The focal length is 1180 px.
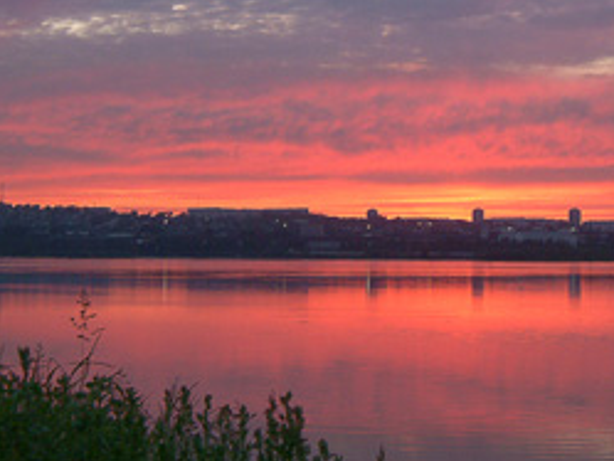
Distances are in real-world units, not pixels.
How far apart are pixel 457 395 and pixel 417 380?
10.1ft

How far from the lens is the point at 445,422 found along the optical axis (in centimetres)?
2689

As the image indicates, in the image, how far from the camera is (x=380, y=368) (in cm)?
3792

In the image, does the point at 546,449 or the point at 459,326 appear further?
the point at 459,326

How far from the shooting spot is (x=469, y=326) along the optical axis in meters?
57.1

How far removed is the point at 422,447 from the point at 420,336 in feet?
88.8

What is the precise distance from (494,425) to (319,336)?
2348 cm

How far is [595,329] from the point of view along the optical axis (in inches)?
2184

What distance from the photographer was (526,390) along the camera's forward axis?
1286 inches

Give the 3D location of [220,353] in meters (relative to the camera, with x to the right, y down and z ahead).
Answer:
(-2.71, 4.03, 40.67)

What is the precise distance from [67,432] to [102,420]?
2.18 ft

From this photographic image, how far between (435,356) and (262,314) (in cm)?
2240

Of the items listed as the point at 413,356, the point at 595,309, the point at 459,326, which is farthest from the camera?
the point at 595,309

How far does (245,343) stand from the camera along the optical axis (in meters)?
45.2

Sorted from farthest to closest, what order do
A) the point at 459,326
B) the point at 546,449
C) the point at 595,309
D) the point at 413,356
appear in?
the point at 595,309, the point at 459,326, the point at 413,356, the point at 546,449

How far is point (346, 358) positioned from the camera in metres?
40.7

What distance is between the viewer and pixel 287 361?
3933 centimetres

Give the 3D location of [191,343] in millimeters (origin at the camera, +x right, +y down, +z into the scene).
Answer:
(-4006, 4022, 44358)

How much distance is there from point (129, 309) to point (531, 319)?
838 inches

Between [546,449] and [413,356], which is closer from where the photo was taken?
[546,449]

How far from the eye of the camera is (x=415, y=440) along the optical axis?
2445 centimetres

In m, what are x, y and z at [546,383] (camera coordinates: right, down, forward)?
(6.99, 4.45, 34.25)
